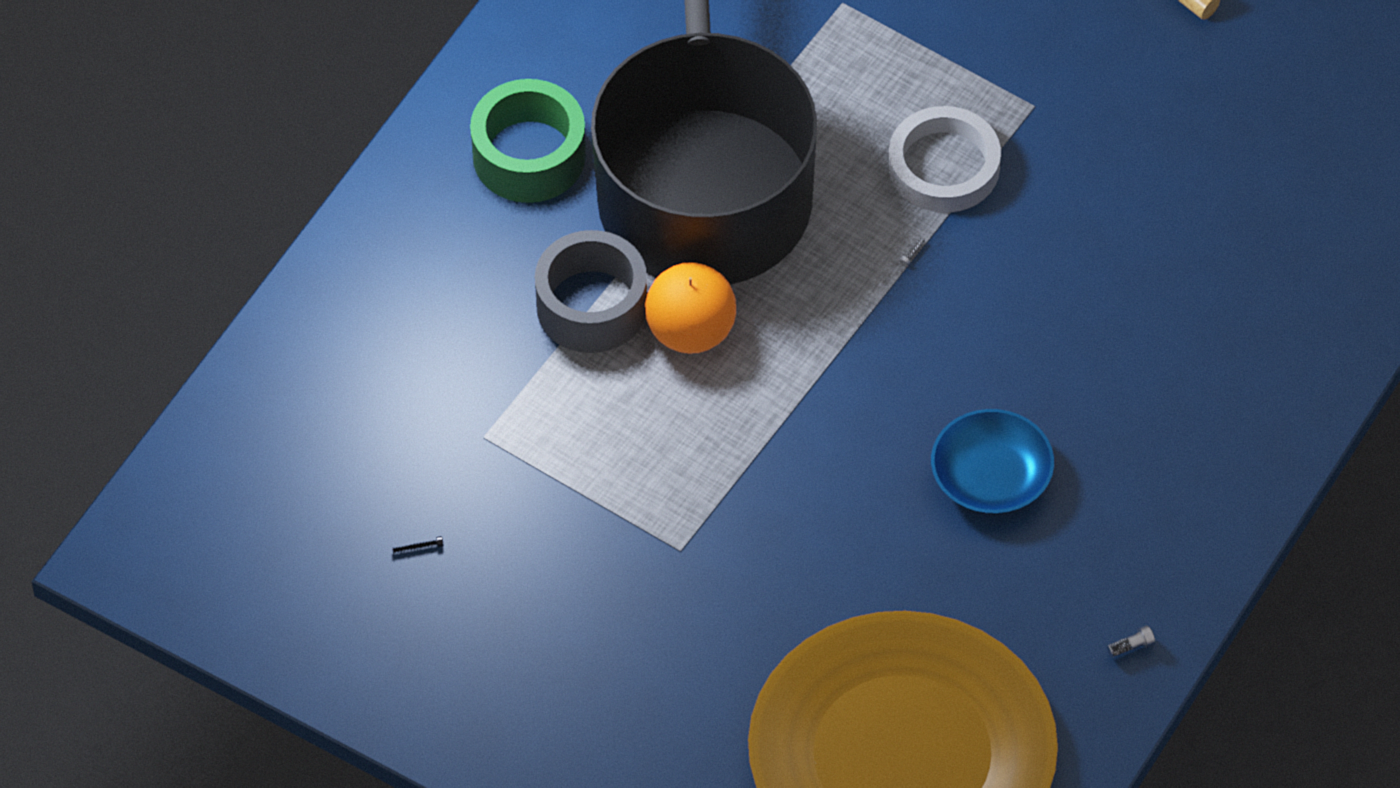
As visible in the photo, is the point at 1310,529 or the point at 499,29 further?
the point at 1310,529

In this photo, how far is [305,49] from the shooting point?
6363 millimetres

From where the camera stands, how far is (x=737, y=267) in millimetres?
5438

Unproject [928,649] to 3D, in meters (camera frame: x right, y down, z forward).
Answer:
(0.195, 0.219, 5.240)

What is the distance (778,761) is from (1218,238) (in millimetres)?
673

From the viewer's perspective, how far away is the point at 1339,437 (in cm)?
536.8

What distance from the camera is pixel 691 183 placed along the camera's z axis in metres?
5.514

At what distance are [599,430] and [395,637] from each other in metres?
0.272

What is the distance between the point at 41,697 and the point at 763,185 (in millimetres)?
949

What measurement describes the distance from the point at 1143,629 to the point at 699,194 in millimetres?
600

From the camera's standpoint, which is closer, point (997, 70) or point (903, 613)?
point (903, 613)

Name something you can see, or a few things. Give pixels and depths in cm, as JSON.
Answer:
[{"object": "bolt", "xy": [419, 545], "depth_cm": 530.6}]

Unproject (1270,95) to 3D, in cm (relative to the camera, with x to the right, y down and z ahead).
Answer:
(51.9, -27.1, 556.9)

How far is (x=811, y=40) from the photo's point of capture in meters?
5.605

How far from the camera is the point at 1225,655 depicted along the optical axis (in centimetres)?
595.8

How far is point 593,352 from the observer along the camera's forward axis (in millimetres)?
5420

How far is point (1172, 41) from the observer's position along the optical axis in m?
5.603
